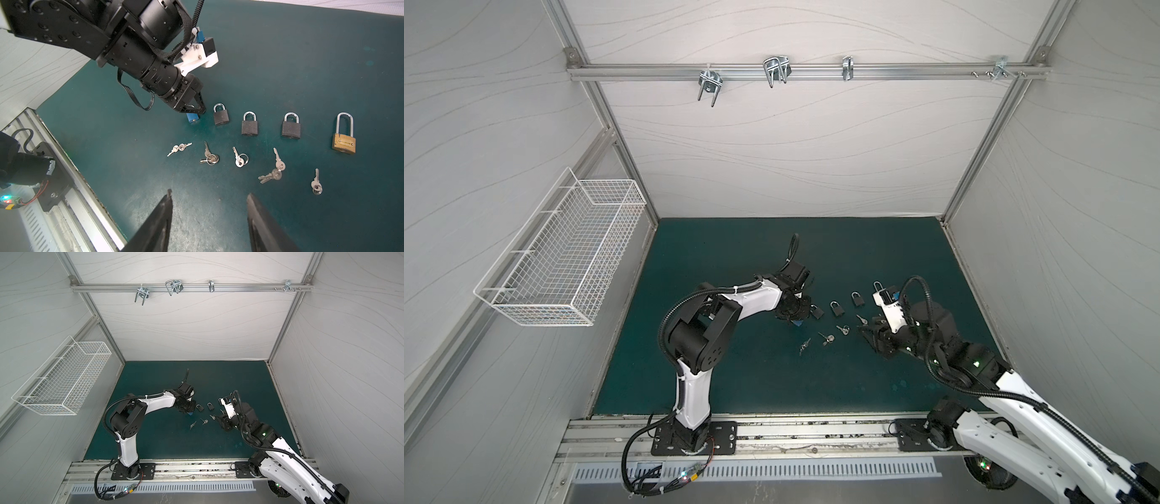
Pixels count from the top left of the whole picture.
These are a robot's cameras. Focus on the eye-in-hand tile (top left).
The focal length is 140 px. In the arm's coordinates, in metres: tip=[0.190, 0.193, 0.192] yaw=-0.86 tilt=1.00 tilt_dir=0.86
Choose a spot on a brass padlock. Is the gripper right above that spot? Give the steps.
Brass padlock: pixel (343, 143)
Where the gripper would land: (230, 205)
Gap right in the picture ≈ 0.200 m
Gap up in the picture ≈ 0.087 m
Picture right, in the arm's axes = (cos(yaw), sin(yaw)) = (cos(-0.86), sin(-0.86)) = (0.652, -0.758)
Picture up, in the arm's axes = (-sin(yaw), cos(yaw)) = (0.758, 0.652)
Move = gap right * picture right + gap up * picture up = 0.200 * (0.652, -0.758) + 0.087 * (0.758, 0.652) = (0.196, -0.095) m
New position = tip + move = (0.190, 0.193) + (0.196, -0.095) = (0.386, 0.098) m
Length of the move = sqrt(0.196^2 + (-0.095)^2) = 0.218 m
Lined up (within 0.02 m)? 0.218 >= 0.02, so no
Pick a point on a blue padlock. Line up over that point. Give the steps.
Blue padlock: pixel (192, 119)
Where the gripper would land: (230, 205)
Gap right in the picture ≈ -0.074 m
Gap up in the picture ≈ 0.167 m
Picture right, in the arm's axes = (cos(yaw), sin(yaw)) = (cos(-0.86), sin(-0.86)) = (0.652, -0.758)
Picture up, in the arm's axes = (-sin(yaw), cos(yaw)) = (0.758, 0.652)
Move = gap right * picture right + gap up * picture up = -0.074 * (0.652, -0.758) + 0.167 * (0.758, 0.652) = (0.078, 0.165) m
New position = tip + move = (0.190, 0.193) + (0.078, 0.165) = (0.268, 0.358) m
Length of the move = sqrt(0.078^2 + 0.165^2) = 0.183 m
Lined up before the move (within 0.02 m)? 0.183 >= 0.02, so no
